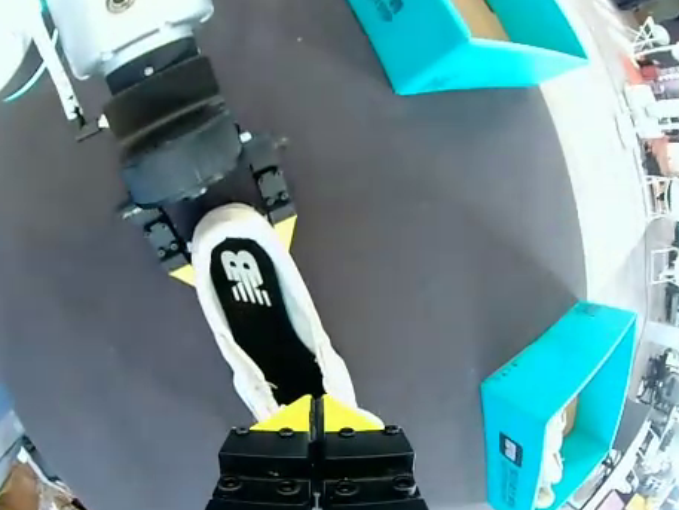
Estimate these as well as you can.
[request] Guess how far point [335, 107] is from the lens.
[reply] Estimated at 32.2 cm.
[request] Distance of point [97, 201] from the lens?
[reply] I'd estimate 25.2 cm.
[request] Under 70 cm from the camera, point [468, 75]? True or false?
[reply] True.
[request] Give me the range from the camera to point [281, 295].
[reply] It's 27.0 cm away.
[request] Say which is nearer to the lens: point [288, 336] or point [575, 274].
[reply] It looks like point [288, 336] is nearer.
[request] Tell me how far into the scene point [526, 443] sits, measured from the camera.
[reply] About 31.7 cm from the camera.
